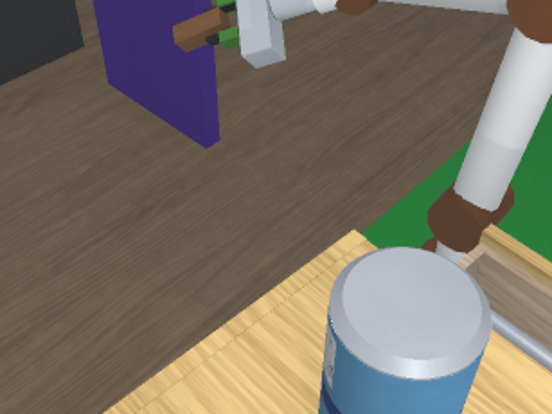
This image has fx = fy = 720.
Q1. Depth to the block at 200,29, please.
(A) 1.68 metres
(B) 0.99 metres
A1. B

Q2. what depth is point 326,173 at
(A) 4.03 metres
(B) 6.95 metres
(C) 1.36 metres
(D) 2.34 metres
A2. D

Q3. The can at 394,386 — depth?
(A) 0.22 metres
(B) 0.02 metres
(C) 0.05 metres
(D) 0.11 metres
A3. A

